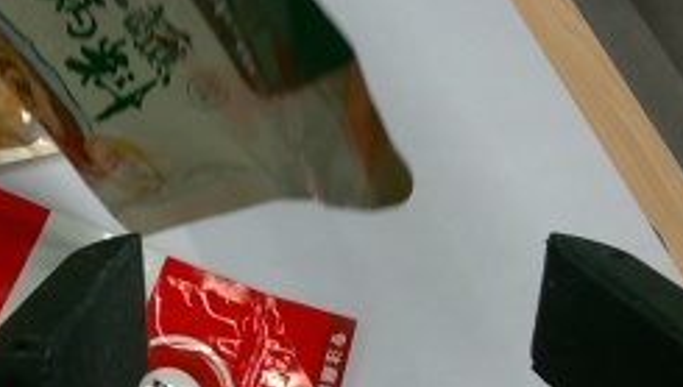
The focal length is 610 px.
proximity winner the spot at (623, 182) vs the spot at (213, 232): the spot at (213, 232)
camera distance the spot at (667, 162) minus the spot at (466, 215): 116 millimeters
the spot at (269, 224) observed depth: 322 millimeters
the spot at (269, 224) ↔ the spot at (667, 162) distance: 336 millimeters
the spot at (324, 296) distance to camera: 317 millimeters
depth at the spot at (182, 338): 279 millimeters
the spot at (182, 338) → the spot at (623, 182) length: 344 millimeters
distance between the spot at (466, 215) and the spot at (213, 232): 156 millimeters
